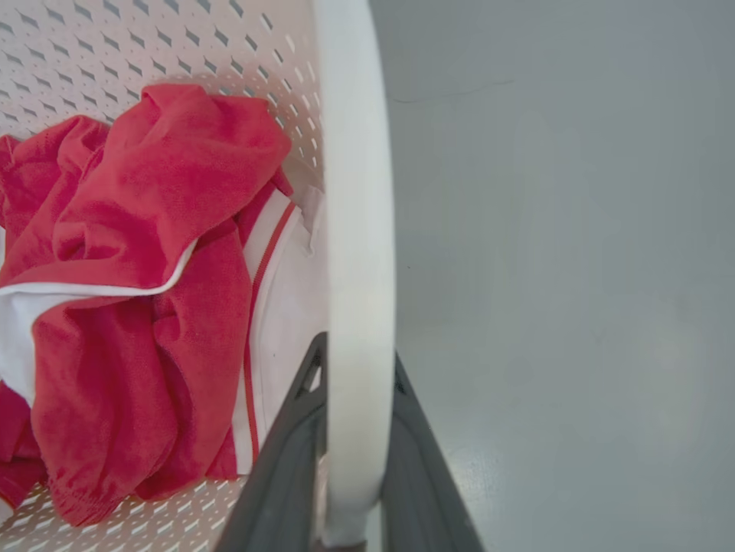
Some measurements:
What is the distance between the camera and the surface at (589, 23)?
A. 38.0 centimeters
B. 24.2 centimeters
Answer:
B
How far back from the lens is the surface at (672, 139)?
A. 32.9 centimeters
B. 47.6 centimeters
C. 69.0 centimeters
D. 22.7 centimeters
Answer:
D
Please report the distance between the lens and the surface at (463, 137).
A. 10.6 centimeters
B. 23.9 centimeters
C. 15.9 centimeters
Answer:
B
